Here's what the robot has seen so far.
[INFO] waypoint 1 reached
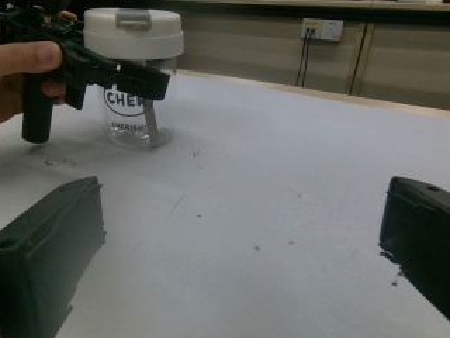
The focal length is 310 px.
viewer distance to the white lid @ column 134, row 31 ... 22.8 centimeters.
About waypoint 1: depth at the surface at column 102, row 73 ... 21.7 centimeters.
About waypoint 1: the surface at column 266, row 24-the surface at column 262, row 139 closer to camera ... The surface at column 262, row 139.
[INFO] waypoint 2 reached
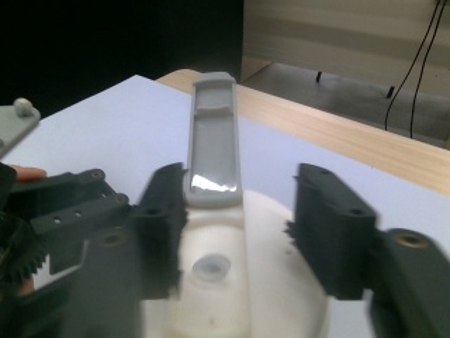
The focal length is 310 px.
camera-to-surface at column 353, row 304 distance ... 20.8 centimeters.
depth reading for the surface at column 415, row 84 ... 125.4 centimeters.
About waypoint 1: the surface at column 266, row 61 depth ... 154.6 centimeters.
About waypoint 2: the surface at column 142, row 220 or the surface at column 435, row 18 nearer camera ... The surface at column 142, row 220.
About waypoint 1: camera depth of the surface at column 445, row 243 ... 7.3 centimeters.
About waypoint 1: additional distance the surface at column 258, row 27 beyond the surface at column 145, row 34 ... 124.9 centimeters.
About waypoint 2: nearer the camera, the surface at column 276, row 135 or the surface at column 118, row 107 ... The surface at column 276, row 135.
